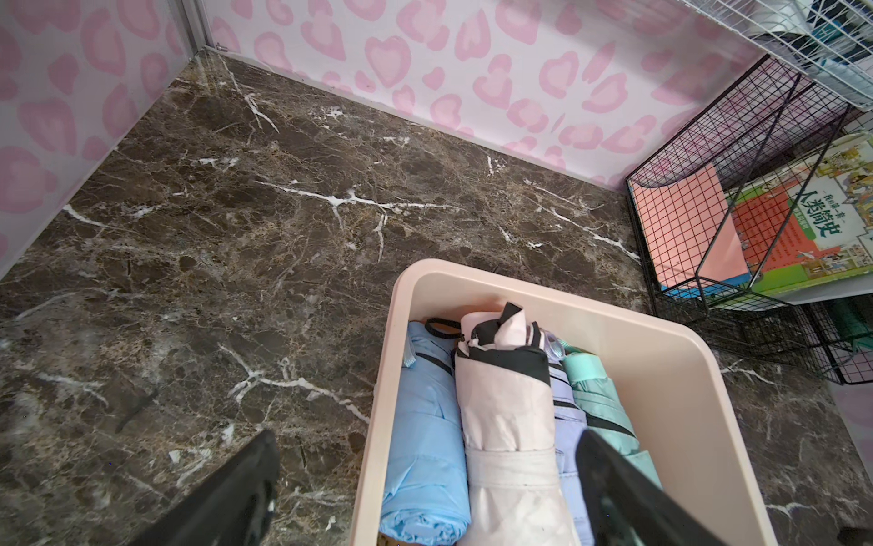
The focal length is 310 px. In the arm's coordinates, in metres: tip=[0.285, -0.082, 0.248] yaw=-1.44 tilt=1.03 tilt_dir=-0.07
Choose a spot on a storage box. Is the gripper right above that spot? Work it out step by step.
Storage box: at (613, 325)
Spot straight below the gripper: (374, 453)
Error right in the picture ≈ 0.212 m
Error up in the picture ≈ 0.096 m
Picture right, in the arm's axes = (cos(yaw), sin(yaw)) = (cos(-1.44), sin(-1.44)) = (0.130, -0.991)
Picture up, in the arm's axes = (-sin(yaw), cos(yaw)) = (0.991, 0.130)
Move = error right × picture right + error up × picture up = 0.212 × (0.130, -0.991) + 0.096 × (0.991, 0.130) = (0.123, -0.198) m
New position = tip + move = (0.285, -0.082) + (0.123, -0.198) = (0.408, -0.280) m
Length of the move = √(0.123² + (-0.198)²) = 0.233 m
Lined up (within 0.02 m)? 0.233 ≥ 0.02, so no
